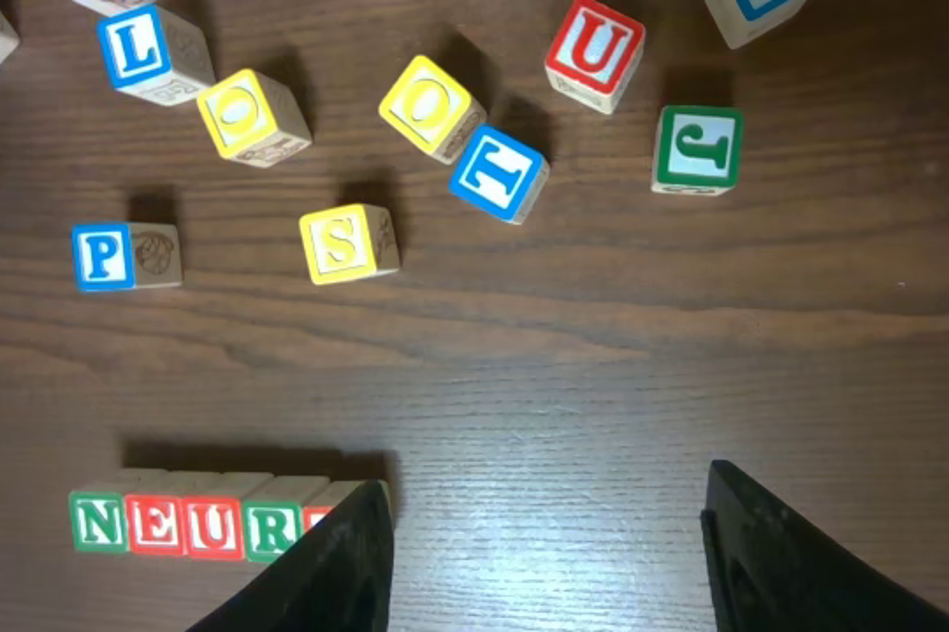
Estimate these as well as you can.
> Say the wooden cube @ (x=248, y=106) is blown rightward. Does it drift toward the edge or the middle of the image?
The middle.
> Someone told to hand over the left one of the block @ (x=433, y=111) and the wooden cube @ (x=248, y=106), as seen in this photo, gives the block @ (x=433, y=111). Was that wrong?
Yes.
